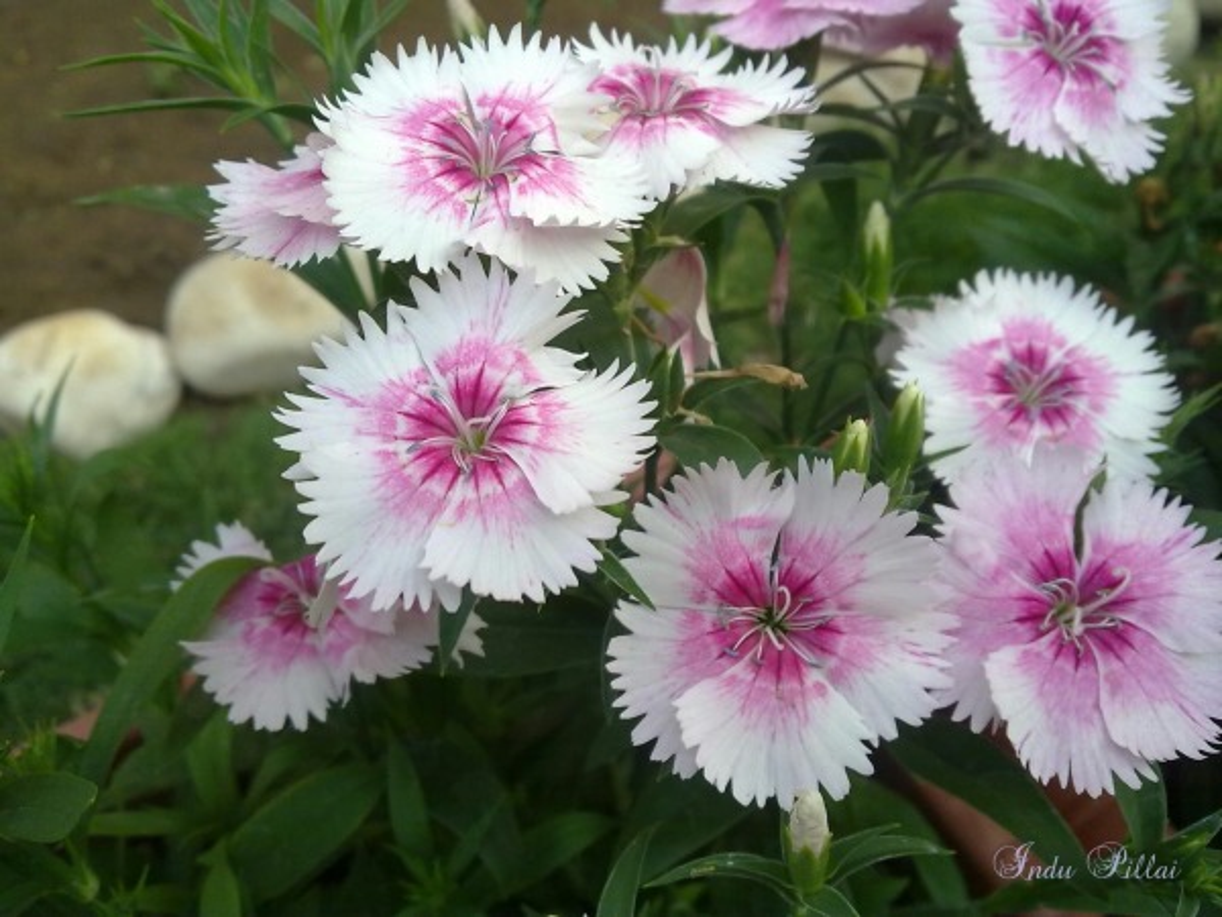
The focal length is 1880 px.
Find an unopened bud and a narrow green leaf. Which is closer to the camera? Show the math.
Unopened bud: at (807, 842), depth ≈ 18.8 cm
Narrow green leaf: at (157, 659), depth ≈ 23.0 cm
Comparison: 18.8 < 23.0
Closer to the camera: unopened bud
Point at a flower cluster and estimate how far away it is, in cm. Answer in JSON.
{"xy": [514, 155], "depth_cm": 20.0}
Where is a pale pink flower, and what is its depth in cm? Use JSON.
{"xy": [463, 445], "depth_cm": 19.3}
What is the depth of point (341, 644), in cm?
22.0
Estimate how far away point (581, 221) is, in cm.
19.3
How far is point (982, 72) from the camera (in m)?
0.235
